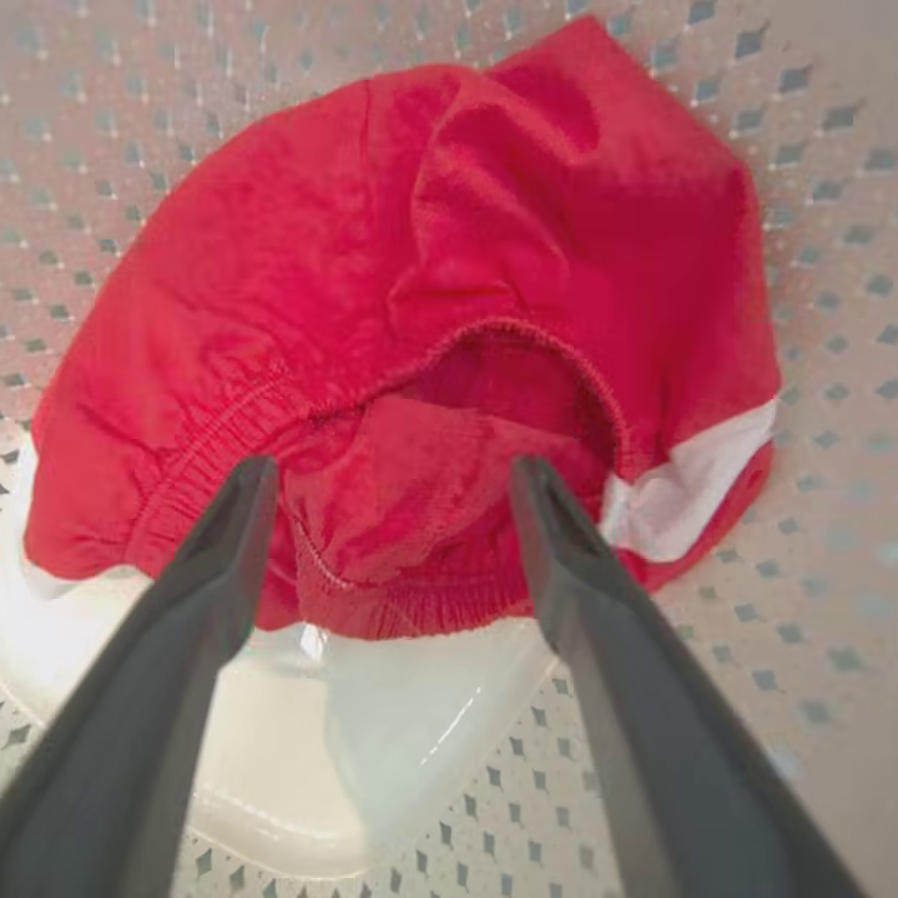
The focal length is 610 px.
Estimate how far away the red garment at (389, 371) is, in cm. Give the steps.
Actual size ≈ 15.2 cm
Endpoints: (328, 95), (447, 631)
Apparent size = √((447 - 328)² + (631 - 95)²) = 549 px
Distance = focal length · actual size / apparent size = 610 · 15.2 / 549 = 16.9 cm
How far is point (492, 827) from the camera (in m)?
0.169
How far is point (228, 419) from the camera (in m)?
0.170
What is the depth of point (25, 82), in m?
0.138
